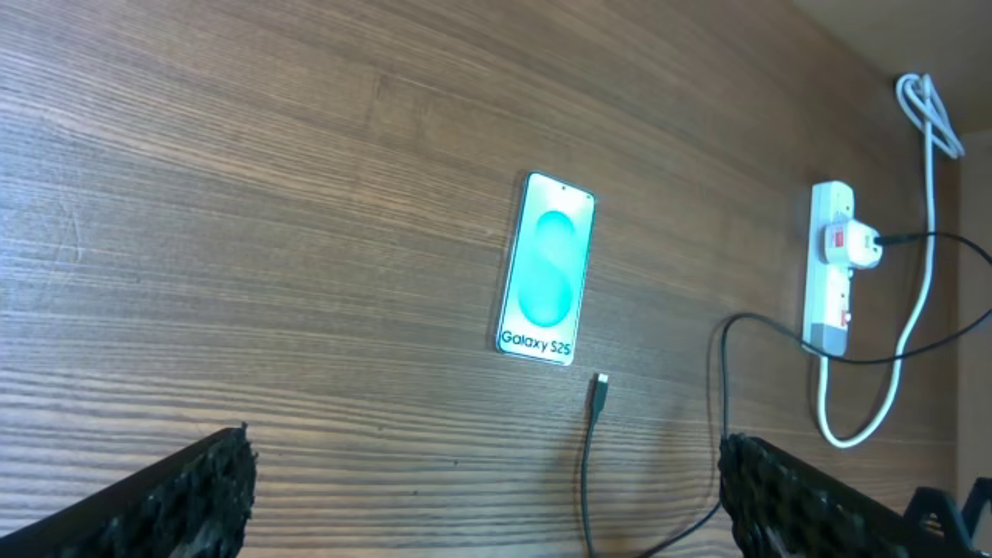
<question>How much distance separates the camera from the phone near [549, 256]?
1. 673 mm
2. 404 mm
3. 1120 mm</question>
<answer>2</answer>
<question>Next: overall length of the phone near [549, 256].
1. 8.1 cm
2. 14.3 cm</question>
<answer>2</answer>
